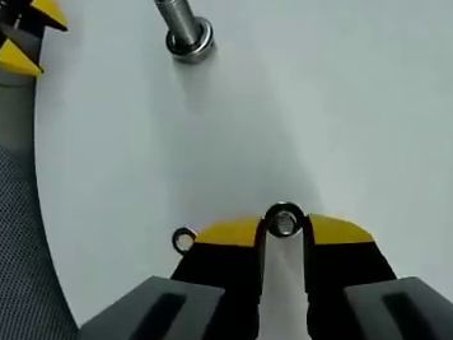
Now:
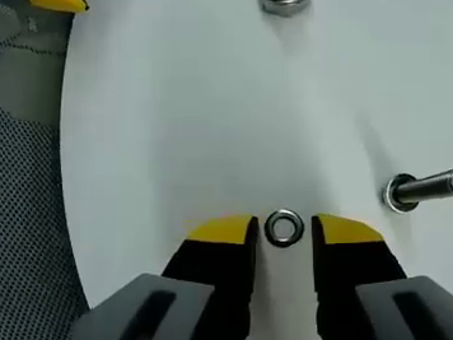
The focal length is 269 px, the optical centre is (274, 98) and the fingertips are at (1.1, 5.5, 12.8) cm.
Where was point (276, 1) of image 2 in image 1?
[181, 54]
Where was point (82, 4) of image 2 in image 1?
[39, 70]
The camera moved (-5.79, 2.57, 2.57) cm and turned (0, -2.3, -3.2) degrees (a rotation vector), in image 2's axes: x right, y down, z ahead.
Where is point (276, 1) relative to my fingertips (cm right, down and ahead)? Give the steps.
In image 1: (181, 54)
Lens distortion: small
Corrected for the turn = (181, 54) rotated by (0, 2.3, 3.2) degrees = (195, 50)
Parallax in x = 195 - 276 = -81 px
Pixels from centre = 195 - 274 = -79 px
Depth = (focal length * move right - pixels from centre * move ahead) / parallax = (269 * (-5.79) - (-79) * 2.57) / (-81) = (-1557.51 - (-203.03)) / (-81) = -1354.48 / (-81) = 16.7 cm
Right of the camera: about 0.1 cm
Down from the camera: about -6.3 cm
Offset = (right, down, depth) - fingertips = (0.1, -6.3, 16.7) - (1.1, 5.5, 12.8) = (-1.0, -11.8, 3.9) cm
Would closing now pinch that exact spot? no
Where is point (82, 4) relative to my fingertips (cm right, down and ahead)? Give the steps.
In image 1: (39, 70)
Lens distortion: too large to triangulate
Depth by eye: about 13.9 cm
Right of the camera: about -13.0 cm
Down from the camera: about -6.4 cm
Offset = (right, down, depth) - fingertips = (-13.0, -6.4, 13.9) - (1.1, 5.5, 12.8) = (-14.1, -11.9, 1.1) cm
Would closing now pinch that exact spot? no
